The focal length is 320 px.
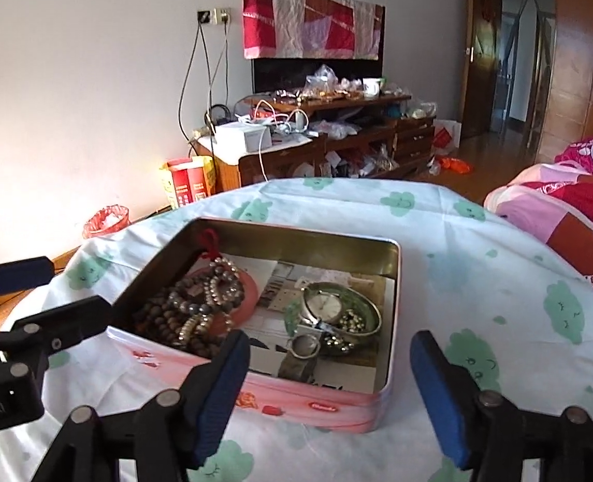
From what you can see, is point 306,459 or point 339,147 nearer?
point 306,459

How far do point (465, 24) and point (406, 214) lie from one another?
10.225 feet

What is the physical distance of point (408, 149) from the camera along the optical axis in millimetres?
1832

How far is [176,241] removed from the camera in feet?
0.908

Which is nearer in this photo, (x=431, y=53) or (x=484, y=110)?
(x=431, y=53)

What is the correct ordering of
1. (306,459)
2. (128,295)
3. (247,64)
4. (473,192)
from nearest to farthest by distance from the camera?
(306,459), (128,295), (247,64), (473,192)

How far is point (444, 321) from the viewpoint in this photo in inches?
9.17

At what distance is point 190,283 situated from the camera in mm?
254

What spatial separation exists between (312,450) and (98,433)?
0.137m

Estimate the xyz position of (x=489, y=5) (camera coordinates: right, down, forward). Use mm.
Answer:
(1899, -2489, 2149)

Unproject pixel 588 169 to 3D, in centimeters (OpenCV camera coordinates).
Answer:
(105.2, -28.1, 76.8)

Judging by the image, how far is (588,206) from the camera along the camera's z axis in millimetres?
498

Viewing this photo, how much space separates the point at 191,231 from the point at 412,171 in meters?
1.933

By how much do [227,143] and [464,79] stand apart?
252.1 centimetres

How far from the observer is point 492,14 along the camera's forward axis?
7.411ft

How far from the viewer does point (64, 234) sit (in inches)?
49.83

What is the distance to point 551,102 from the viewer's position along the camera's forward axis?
6.381 feet

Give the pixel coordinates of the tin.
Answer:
(390, 316)
